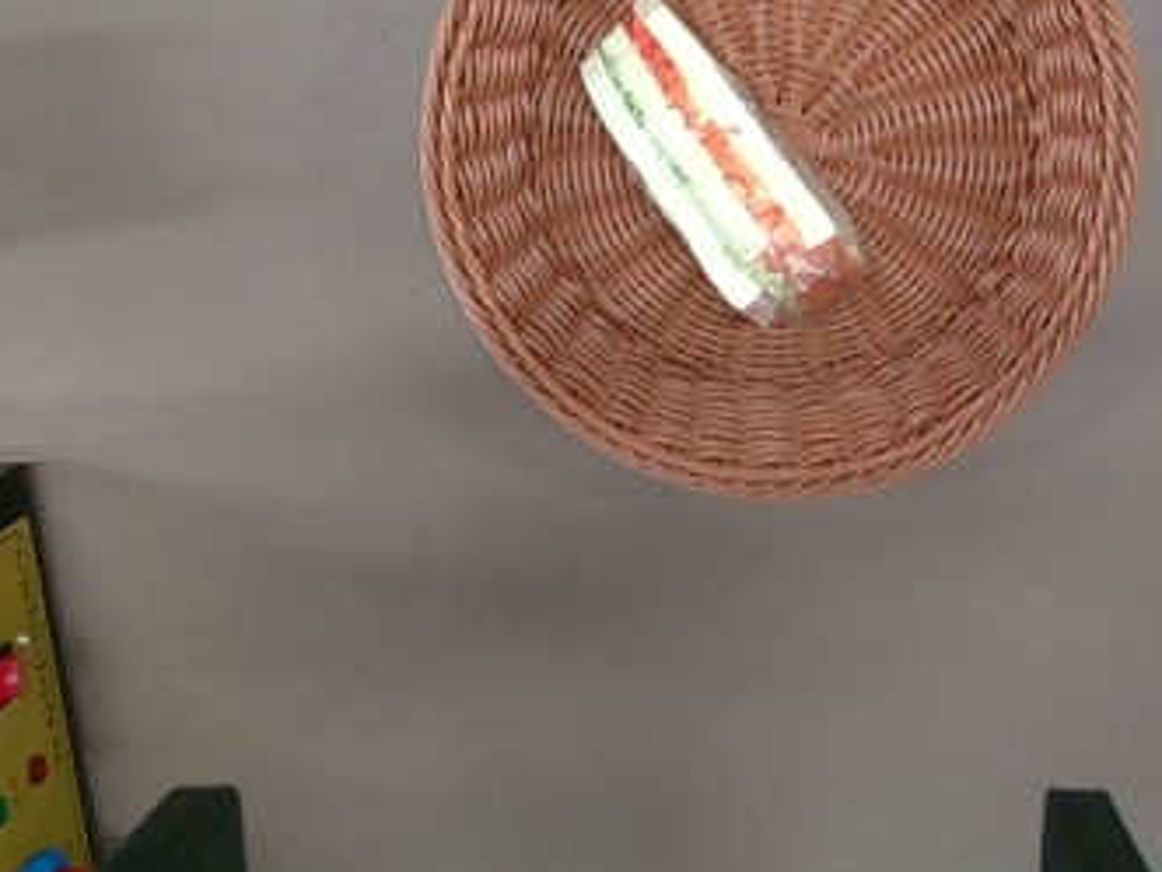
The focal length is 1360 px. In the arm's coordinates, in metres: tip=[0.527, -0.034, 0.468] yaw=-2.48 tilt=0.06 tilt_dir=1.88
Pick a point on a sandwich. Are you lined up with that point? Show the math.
Sandwich: at (719, 166)
Going straight down, the gripper lands at: (741, 267)
Error right in the image ≈ -0.005 m
Error up in the image ≈ 0.052 m
Image right, in the arm's axes = (cos(yaw), sin(yaw)) = (cos(-2.48), sin(-2.48)) = (-0.789, -0.614)
Image up, in the arm's axes = (-sin(yaw), cos(yaw)) = (0.614, -0.789)
Move = error right × image right + error up × image up = -0.005 × (-0.789, -0.614) + 0.052 × (0.614, -0.789) = (0.036, -0.038) m
Goal = tip + move = (0.527, -0.034) + (0.036, -0.038) = (0.563, -0.072) m
Distance to move = √(0.036² + (-0.038)²) = 0.052 m
Lined up (within 0.02 m)? 0.052 ≥ 0.02, so no
